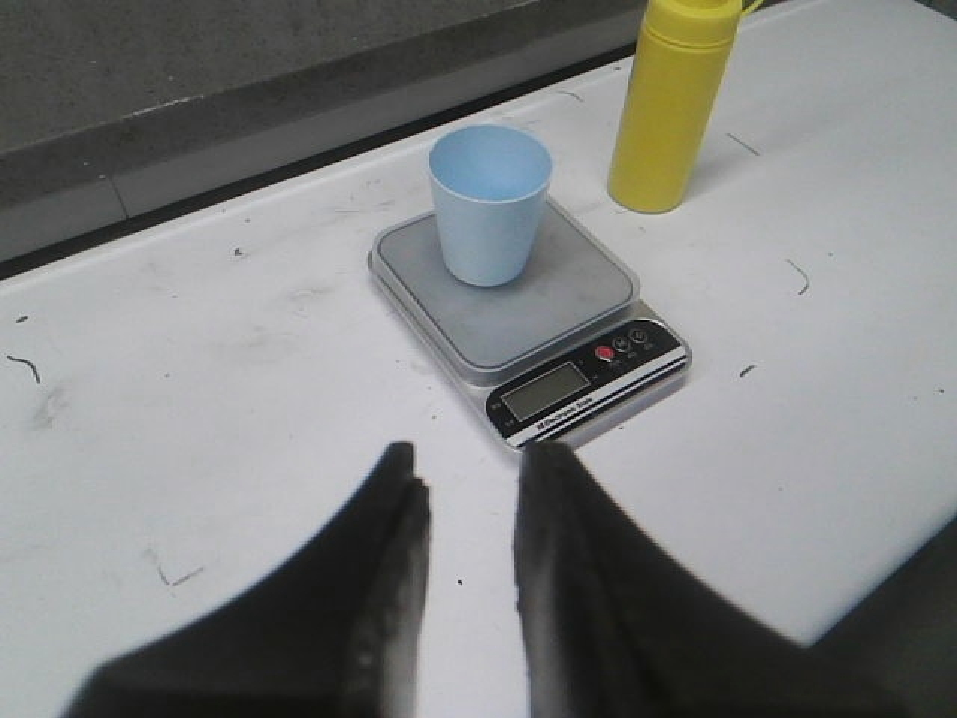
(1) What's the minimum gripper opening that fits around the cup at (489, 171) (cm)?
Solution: 6.4 cm.
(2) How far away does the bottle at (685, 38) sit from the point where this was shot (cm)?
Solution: 47.9 cm.
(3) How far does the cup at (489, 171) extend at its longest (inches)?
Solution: 4.0 in.
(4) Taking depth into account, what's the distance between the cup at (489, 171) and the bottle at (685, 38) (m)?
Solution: 0.155 m.
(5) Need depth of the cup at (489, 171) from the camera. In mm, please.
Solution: 465 mm.
